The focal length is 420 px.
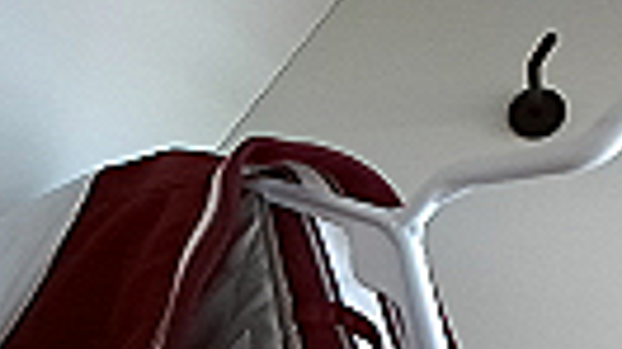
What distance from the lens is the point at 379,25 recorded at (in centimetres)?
43.9

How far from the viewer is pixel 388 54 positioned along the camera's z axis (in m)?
0.43

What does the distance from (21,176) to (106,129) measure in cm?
8.5

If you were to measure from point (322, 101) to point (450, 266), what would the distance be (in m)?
0.21

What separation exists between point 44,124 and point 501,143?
398 mm

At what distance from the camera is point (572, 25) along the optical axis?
0.34 m

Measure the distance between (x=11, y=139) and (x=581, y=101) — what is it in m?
0.48

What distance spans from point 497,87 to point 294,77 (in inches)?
8.54

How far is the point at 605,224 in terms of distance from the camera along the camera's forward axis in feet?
0.99

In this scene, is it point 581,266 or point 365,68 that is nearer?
point 581,266

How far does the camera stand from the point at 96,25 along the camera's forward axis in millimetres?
367

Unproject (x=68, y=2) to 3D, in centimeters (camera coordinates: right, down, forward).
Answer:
(-18.8, -13.3, 34.6)

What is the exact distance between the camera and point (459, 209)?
35.6 centimetres

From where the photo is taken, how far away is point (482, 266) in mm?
334

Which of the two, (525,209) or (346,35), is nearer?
(525,209)

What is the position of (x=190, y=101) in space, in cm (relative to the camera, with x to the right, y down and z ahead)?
(-12.5, -7.6, 45.5)

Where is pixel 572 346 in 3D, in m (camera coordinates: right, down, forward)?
(0.190, 0.125, 0.288)

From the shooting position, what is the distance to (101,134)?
42.0 centimetres

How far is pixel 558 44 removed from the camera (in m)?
0.35

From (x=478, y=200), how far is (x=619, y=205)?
0.10m
